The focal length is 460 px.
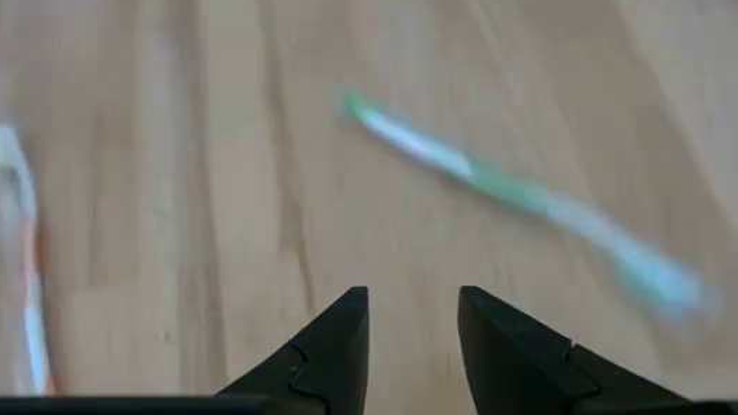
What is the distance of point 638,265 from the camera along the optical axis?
0.192 meters

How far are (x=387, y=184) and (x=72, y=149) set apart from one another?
0.199m

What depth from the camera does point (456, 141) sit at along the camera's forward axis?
0.231m

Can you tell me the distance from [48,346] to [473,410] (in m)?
0.219

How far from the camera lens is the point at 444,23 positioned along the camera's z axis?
0.257m

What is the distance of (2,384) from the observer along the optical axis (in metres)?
0.231

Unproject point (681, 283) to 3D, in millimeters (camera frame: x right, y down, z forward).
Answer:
(131, 32, 187)

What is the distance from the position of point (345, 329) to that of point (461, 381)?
0.133 m

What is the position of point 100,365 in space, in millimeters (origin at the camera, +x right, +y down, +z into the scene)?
(-137, 80, 225)

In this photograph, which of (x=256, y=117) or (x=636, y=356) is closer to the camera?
(x=636, y=356)

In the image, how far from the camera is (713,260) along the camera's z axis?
0.620ft

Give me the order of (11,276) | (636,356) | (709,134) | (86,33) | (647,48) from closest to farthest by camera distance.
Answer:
(636,356) < (709,134) < (647,48) < (11,276) < (86,33)

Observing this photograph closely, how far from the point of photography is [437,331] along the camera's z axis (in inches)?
7.90

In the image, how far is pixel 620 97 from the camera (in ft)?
0.729

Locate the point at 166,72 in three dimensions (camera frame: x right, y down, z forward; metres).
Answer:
(-0.126, -0.084, 0.284)

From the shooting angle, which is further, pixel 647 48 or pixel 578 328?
pixel 647 48

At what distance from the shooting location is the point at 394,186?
0.750 feet

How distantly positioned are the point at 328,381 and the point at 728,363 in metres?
0.191

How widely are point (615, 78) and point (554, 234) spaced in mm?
88

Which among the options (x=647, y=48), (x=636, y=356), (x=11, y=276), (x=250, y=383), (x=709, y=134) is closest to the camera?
(x=250, y=383)

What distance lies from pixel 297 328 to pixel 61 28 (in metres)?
0.276

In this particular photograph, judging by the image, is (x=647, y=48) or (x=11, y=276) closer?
(x=647, y=48)

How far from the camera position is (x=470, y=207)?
21.7cm
